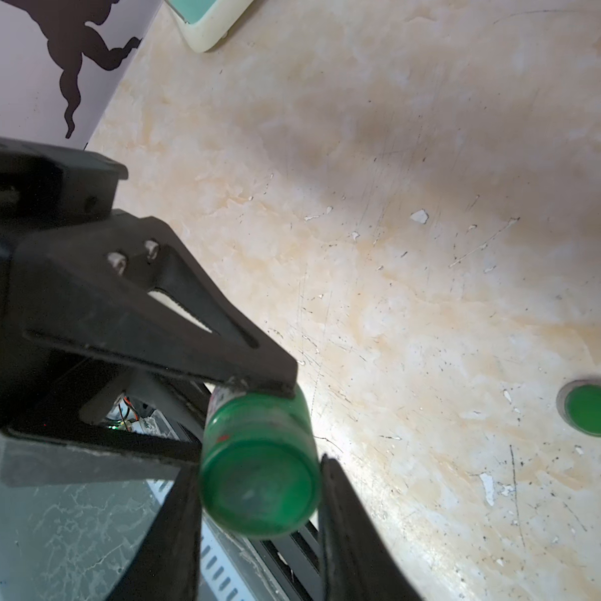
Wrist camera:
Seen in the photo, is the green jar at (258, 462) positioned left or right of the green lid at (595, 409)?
Left.
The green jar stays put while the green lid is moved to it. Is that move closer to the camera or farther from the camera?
Closer.
